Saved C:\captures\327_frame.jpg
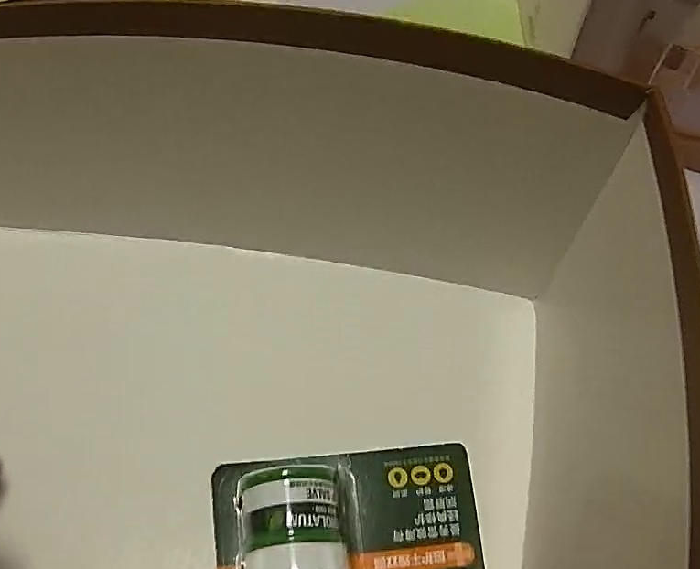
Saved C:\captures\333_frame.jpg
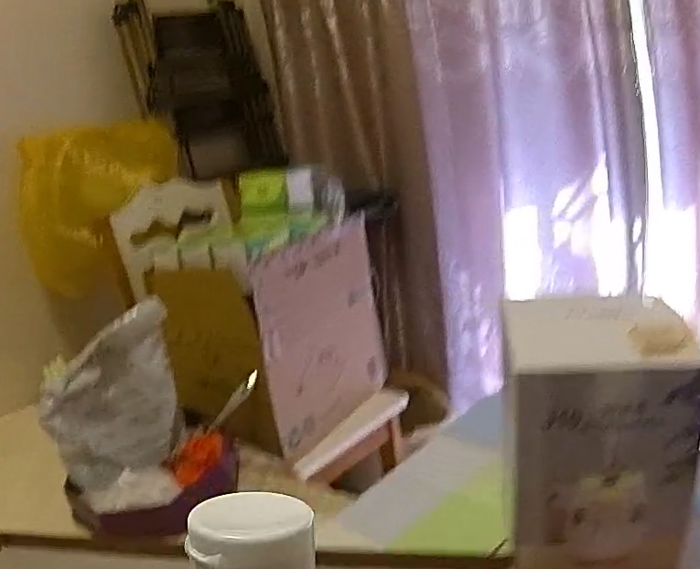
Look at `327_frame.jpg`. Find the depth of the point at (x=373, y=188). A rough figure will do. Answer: It's about 0.23 m away.
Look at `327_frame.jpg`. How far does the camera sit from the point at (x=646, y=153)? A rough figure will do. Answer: Looks like 0.18 m.
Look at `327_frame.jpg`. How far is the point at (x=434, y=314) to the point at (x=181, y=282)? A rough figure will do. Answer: approx 0.10 m
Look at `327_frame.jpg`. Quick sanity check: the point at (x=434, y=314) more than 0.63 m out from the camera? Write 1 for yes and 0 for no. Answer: 0
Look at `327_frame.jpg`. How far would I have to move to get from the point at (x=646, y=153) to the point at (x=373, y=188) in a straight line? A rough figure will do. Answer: It comes to 0.09 m.
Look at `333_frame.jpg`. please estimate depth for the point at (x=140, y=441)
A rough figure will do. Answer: Roughly 1.14 m.
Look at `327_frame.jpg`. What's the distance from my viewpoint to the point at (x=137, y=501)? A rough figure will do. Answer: Maybe 0.21 m.
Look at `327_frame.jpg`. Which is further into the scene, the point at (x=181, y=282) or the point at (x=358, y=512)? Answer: the point at (x=181, y=282)
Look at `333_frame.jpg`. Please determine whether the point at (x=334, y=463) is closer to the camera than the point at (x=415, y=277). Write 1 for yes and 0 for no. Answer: 1
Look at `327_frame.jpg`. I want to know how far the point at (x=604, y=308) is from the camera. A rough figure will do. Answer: Approximately 0.20 m.
